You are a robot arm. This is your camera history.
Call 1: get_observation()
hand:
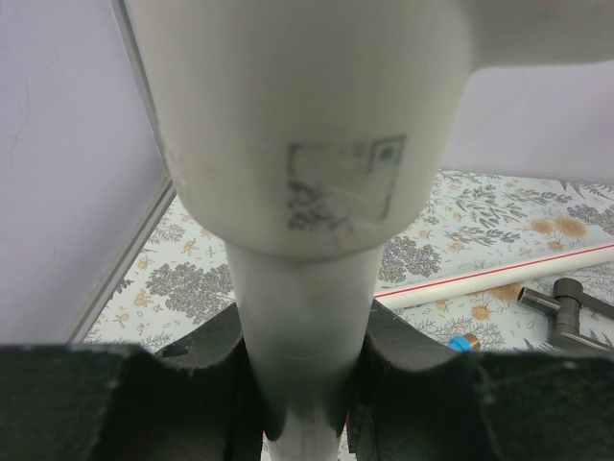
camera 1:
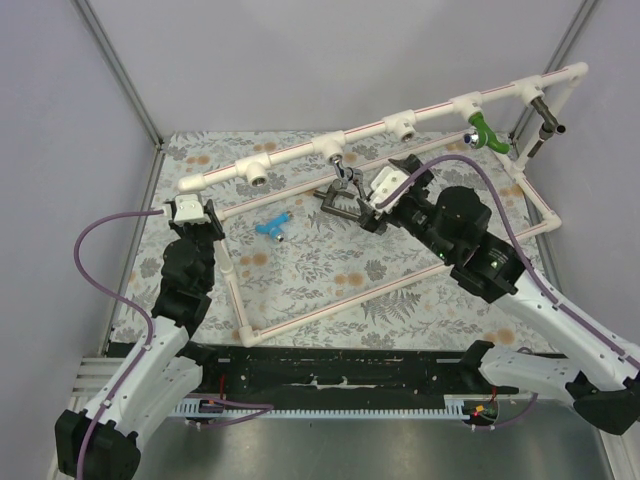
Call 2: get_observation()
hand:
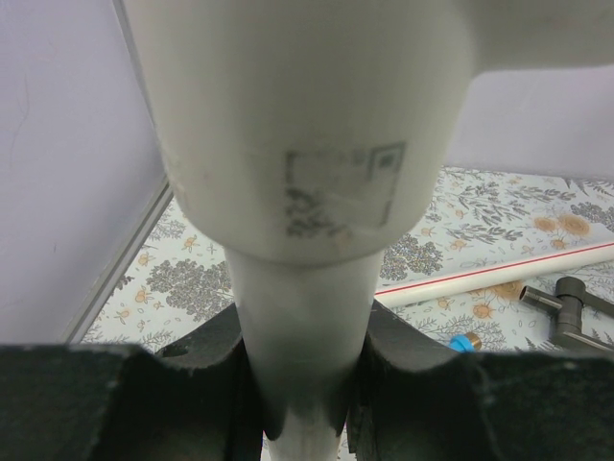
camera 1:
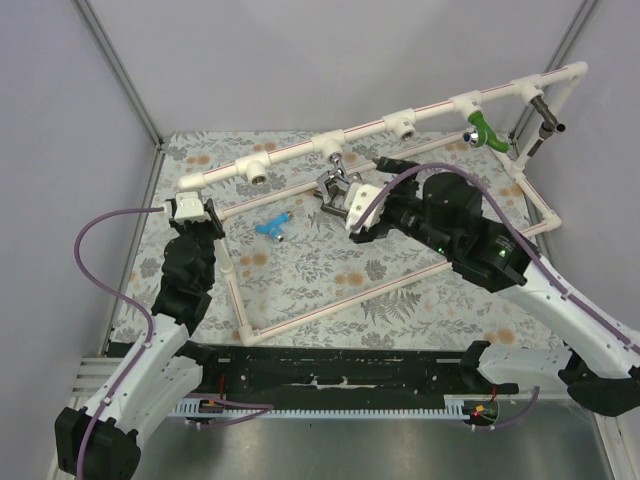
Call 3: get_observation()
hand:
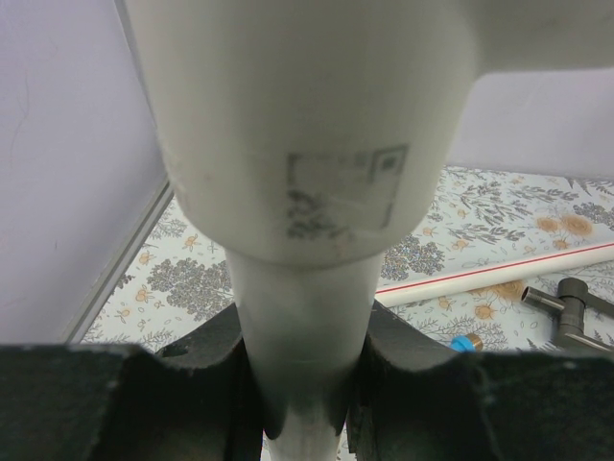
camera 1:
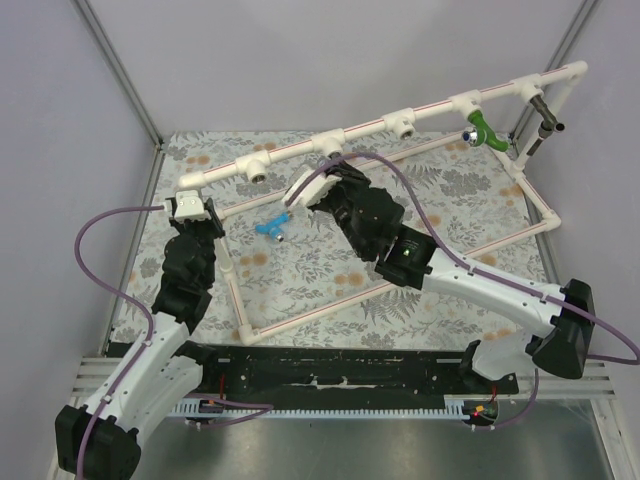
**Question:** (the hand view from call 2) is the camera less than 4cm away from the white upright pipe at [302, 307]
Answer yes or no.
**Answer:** no

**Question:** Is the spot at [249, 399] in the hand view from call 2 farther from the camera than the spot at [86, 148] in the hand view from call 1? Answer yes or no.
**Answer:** no

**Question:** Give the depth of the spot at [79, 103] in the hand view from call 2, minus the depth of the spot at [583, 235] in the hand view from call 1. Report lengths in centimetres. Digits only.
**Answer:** -7.2

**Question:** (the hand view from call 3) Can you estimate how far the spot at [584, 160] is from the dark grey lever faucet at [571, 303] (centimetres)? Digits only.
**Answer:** 29.5

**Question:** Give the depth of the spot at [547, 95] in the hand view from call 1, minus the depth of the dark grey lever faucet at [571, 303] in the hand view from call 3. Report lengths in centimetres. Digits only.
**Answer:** 12.0

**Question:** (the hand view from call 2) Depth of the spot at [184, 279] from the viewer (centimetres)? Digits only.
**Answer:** 47.0

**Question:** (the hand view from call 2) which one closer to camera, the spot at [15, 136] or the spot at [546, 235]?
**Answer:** spot at [15, 136]

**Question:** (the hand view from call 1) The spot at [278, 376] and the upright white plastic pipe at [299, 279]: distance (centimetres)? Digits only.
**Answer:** 3.2

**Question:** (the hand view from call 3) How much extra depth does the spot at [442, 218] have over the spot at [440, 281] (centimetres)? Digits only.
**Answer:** 8.4

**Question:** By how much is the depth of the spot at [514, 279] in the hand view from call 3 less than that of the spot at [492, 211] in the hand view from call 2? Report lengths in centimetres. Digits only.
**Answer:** 9.4

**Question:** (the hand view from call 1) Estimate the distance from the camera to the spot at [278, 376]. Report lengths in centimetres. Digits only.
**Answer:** 8.1

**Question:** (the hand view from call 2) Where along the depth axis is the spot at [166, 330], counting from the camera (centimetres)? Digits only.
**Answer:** 42.0

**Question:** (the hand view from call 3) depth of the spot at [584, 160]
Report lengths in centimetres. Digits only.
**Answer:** 58.9

